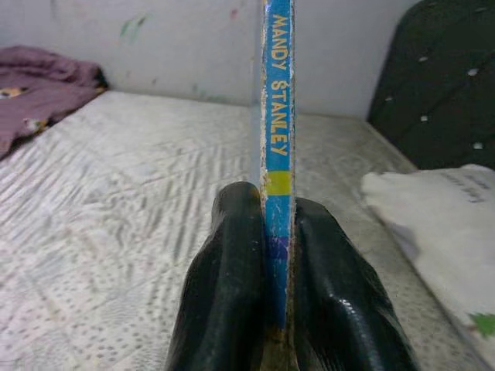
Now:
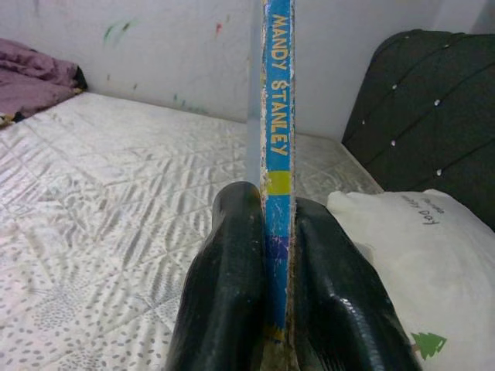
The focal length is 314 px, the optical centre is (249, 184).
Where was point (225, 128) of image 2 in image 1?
[247, 116]
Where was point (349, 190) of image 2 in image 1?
[381, 171]
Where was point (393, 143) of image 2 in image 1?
[424, 118]
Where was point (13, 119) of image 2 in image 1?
[46, 124]
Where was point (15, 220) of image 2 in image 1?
[66, 224]
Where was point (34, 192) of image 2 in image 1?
[78, 195]
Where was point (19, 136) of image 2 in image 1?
[55, 141]
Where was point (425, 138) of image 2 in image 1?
[459, 111]
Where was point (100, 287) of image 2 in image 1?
[156, 284]
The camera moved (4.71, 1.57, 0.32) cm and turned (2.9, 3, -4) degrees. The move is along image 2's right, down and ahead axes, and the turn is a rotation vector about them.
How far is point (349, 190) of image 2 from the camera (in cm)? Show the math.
In image 1: (381, 171)
Lens distortion: small
Corrected for the turn = (381, 171) rotated by (-2.9, -3, 4) degrees = (362, 195)
Disparity in x = 362 − 349 = 13 px
Pixels from centre = 362 − 249 = 113 px
Depth = (focal length × move right − pixels from centre × move ahead) / disparity = (314 × 4.71 − 113 × 0.32) / 13 = (1478.94 − 36.16) / 13 = 1442.78 / 13 = 111.0 cm
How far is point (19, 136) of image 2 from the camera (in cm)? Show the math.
In image 1: (55, 141)
Lens distortion: small
Corrected for the turn = (55, 141) rotated by (-2.9, -3, 4) degrees = (36, 142)
Disparity in x = 36 − 19 = 17 px
Pixels from centre = 36 − 249 = -213 px
Depth = (focal length × move right − pixels from centre × move ahead) / disparity = (314 × 4.71 − (-213) × 0.32) / 17 = (1478.94 − (-68.16)) / 17 = 1547.1 / 17 = 91.0 cm
